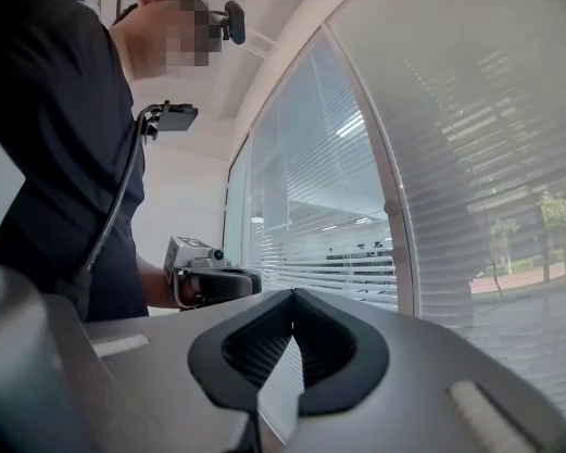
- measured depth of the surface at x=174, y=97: 1.781 metres
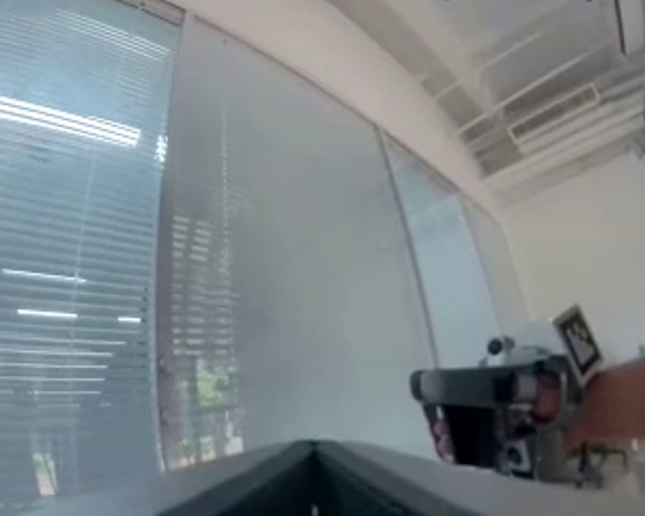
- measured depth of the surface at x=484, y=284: 2.035 metres
